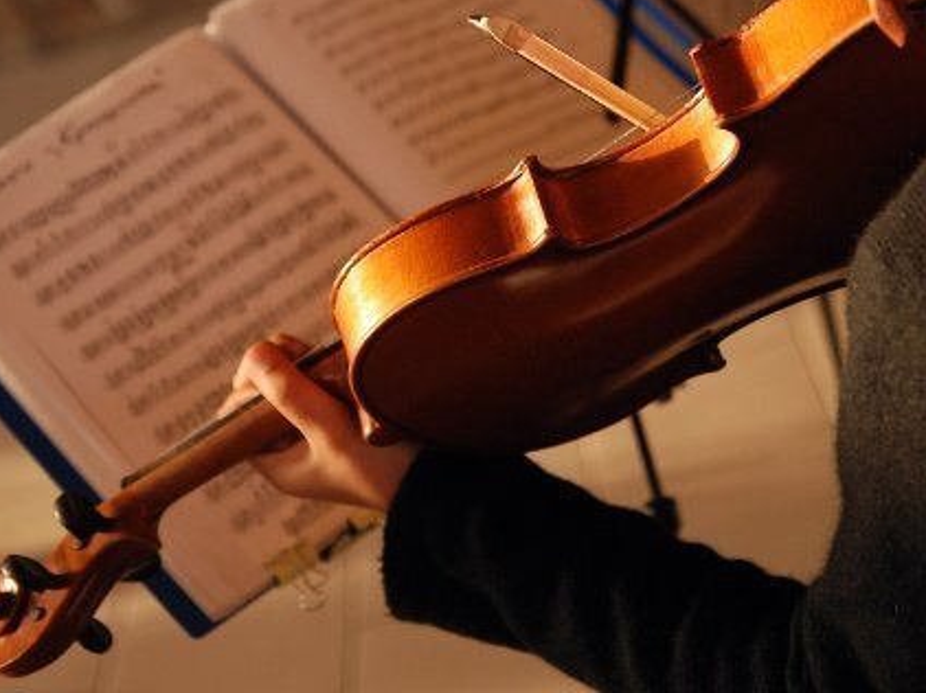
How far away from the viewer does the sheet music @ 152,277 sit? It's roughly 106.7 cm from the lens.
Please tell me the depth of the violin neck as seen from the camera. Its depth is about 94.4 cm.
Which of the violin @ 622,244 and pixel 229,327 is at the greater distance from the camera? It would be pixel 229,327.
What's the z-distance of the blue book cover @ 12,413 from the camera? Its depth is about 101.2 cm.
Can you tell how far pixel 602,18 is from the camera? It's roughly 126.1 cm from the lens.
